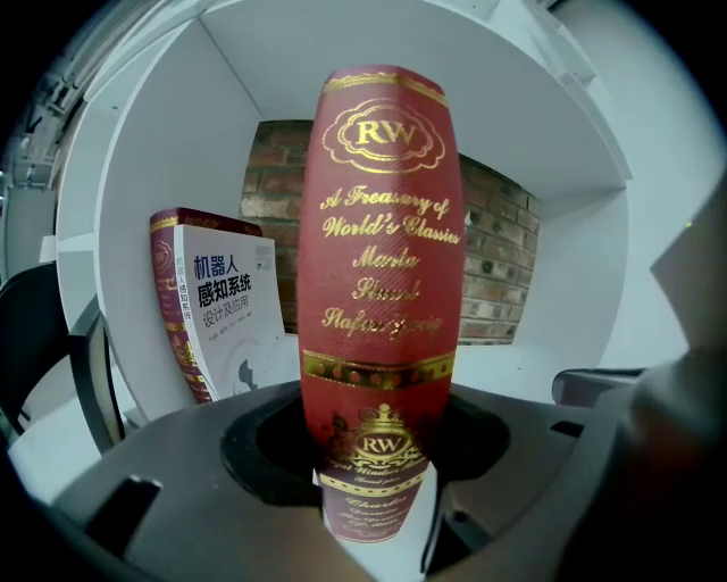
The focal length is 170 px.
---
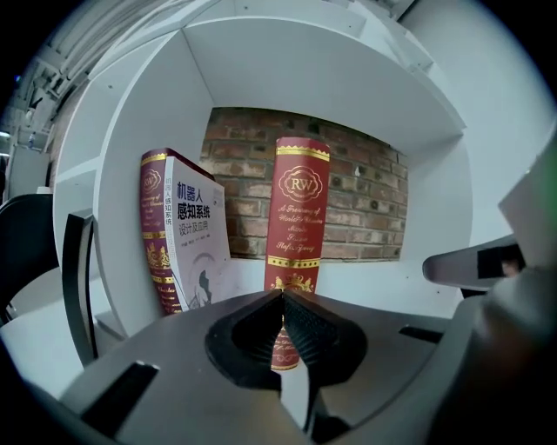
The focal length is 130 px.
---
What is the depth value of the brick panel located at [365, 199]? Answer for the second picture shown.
0.431 m
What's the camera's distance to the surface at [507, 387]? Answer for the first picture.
0.306 m
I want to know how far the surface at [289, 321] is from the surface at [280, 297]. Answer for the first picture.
0.061 m
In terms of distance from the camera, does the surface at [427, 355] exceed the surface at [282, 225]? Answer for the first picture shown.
nope
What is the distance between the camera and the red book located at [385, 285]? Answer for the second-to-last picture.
0.050 m
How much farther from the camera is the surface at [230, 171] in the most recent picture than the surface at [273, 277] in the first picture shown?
0.101 m
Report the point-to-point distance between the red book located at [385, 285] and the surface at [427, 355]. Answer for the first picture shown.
0.028 m
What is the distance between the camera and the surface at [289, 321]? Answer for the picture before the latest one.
0.389 m
